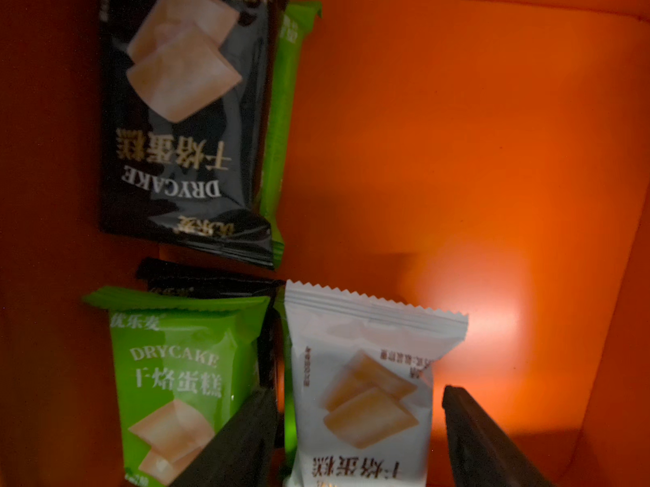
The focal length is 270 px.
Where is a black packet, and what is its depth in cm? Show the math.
Pixel: (180, 129)
Edges: (101, 134), (260, 133)
Apparent size = sqrt((260 - 101)**2 + (134 - 133)**2) = 159 px
Physical size ~ 4.3 cm
Distance = focal length * physical size / apparent size = 270 * 4.3 / 159 = 7.3 cm
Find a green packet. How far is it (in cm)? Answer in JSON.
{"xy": [183, 342], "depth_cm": 8.0}
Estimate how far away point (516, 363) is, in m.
0.115
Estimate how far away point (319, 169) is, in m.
0.103
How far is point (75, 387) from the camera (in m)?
0.076
